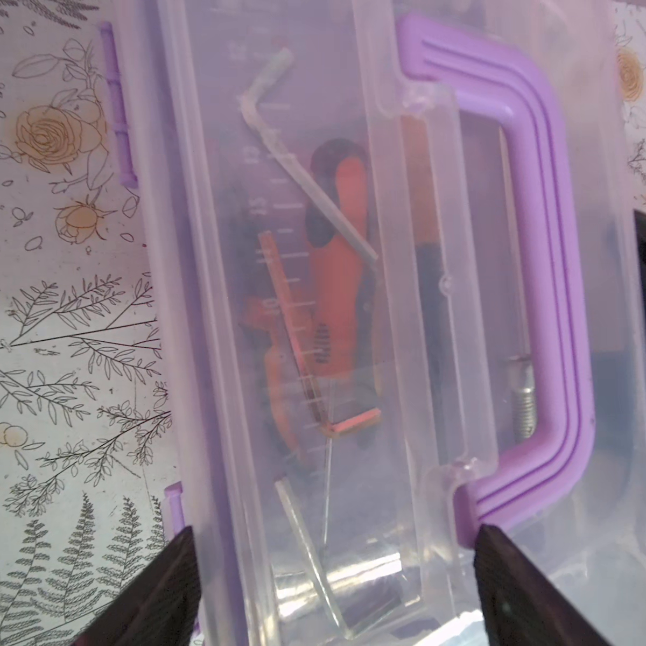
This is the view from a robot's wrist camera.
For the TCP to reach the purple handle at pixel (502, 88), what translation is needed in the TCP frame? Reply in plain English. Travel 4.4 centimetres right, 10.0 centimetres up and 5.2 centimetres forward.
